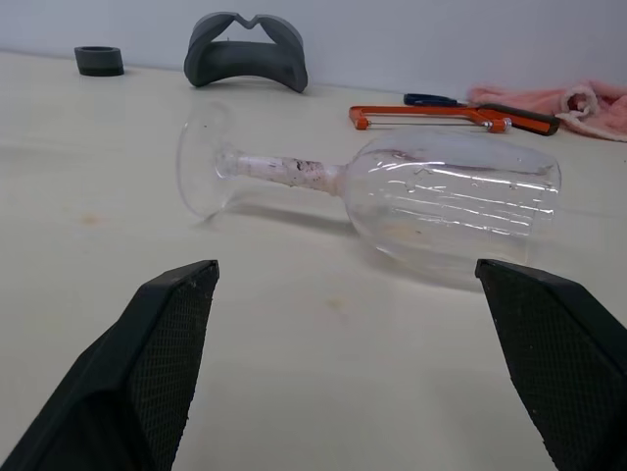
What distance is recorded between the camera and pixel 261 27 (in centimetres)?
58.2

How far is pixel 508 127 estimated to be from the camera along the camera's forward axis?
51.2 centimetres

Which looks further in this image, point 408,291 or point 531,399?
point 408,291

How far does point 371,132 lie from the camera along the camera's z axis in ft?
1.445

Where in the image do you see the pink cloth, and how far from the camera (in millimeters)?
(589, 106), 528 millimeters

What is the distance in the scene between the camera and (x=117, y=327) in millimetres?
65

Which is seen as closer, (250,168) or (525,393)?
(525,393)

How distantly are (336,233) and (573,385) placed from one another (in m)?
0.172

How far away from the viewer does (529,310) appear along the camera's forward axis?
0.261 feet

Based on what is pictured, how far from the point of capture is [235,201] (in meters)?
0.258

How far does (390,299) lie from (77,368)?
149mm

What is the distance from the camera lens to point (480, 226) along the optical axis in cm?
18.8

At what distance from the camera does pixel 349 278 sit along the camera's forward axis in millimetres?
199

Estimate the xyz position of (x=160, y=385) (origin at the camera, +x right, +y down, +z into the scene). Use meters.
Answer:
(-0.026, 0.026, 0.066)

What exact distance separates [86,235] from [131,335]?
0.598 feet

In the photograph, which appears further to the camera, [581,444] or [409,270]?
[409,270]

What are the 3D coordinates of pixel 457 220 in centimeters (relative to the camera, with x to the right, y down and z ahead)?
(7.3, -0.7, 18.9)
